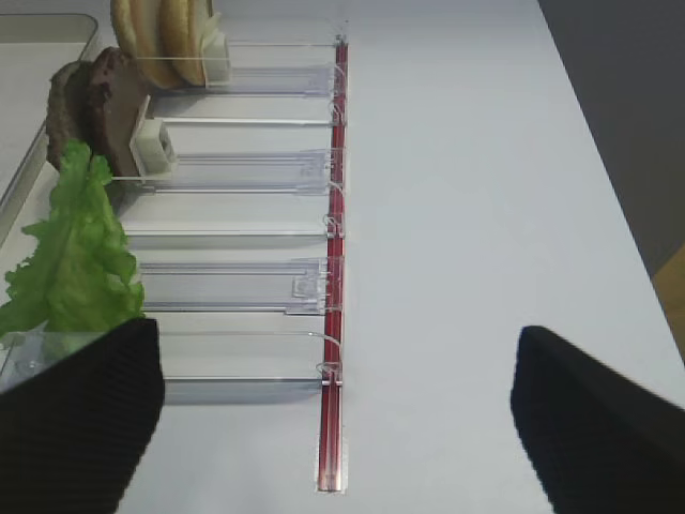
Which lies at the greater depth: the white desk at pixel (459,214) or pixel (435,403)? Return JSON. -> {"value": "white desk at pixel (459,214)"}
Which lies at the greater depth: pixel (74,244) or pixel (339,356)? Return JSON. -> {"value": "pixel (339,356)"}
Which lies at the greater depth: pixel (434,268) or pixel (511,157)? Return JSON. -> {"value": "pixel (511,157)"}
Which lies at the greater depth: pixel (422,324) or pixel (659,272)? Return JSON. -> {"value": "pixel (659,272)"}
